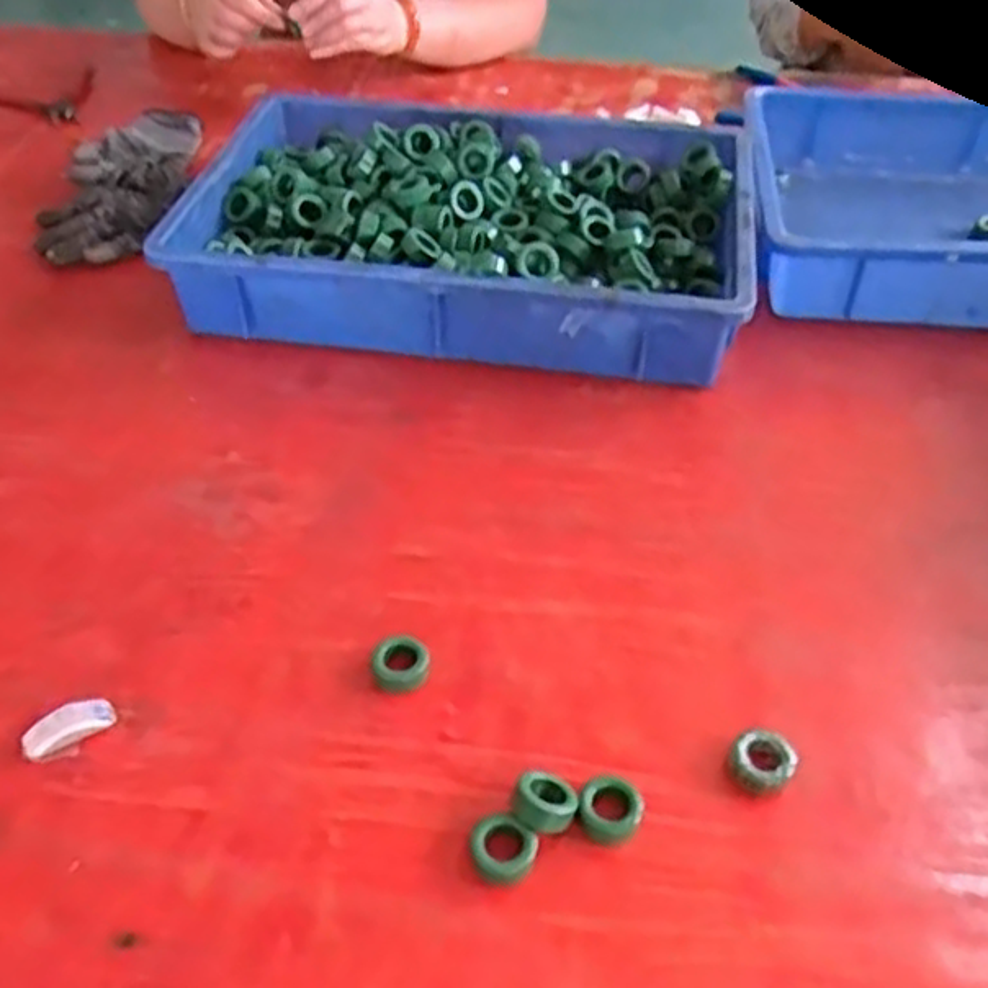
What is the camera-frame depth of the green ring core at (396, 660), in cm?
55.7
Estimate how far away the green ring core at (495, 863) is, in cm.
47.8
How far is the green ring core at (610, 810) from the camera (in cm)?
49.3
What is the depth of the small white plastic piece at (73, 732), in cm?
52.5
